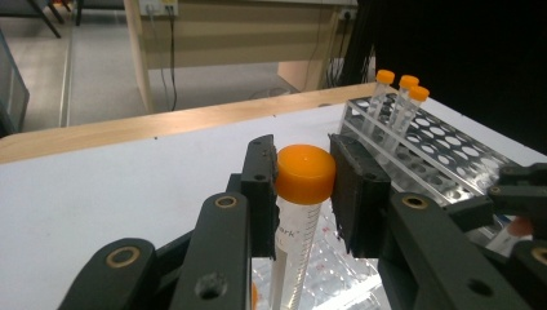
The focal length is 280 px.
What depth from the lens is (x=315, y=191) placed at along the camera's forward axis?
9.4cm

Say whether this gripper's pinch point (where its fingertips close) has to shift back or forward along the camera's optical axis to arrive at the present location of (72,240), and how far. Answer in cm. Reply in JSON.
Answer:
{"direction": "forward", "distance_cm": 14.5}

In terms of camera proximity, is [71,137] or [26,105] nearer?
[71,137]

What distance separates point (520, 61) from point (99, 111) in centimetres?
207.8

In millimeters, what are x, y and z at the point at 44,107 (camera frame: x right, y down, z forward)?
(-1398, -289, 1695)

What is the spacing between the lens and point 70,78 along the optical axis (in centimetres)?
207.0

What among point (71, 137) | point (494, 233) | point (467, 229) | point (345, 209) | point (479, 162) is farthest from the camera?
point (71, 137)

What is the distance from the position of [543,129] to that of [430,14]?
63.2 centimetres

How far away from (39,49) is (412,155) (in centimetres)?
318.8

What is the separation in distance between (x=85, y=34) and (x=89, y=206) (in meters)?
3.463

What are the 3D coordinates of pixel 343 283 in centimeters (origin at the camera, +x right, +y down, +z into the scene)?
(6.4, 11.7, 25.4)

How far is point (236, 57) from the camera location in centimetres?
162.0

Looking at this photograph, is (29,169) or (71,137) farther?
(71,137)

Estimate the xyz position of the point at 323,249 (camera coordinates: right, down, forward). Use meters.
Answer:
(0.050, 0.095, 0.280)

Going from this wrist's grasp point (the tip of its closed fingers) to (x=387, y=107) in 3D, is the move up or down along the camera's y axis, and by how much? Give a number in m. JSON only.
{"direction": "up", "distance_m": 0.076}

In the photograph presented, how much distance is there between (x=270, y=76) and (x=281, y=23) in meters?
0.845

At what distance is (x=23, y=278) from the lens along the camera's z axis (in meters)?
0.228

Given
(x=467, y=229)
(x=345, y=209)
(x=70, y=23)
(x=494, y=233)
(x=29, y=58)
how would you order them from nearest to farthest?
1. (x=345, y=209)
2. (x=467, y=229)
3. (x=494, y=233)
4. (x=29, y=58)
5. (x=70, y=23)

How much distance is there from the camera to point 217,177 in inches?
13.88

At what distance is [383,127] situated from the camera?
36.1cm

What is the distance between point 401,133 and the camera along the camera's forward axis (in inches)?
13.64

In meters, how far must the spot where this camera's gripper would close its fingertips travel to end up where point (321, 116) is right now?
0.412

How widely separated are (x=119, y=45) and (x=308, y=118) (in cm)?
293.3

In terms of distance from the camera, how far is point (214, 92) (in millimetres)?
2082

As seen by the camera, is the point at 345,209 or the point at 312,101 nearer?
the point at 345,209

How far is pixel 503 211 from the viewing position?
0.186 meters

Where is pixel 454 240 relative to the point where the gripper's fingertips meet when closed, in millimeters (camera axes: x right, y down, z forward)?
(28, 10, -56)
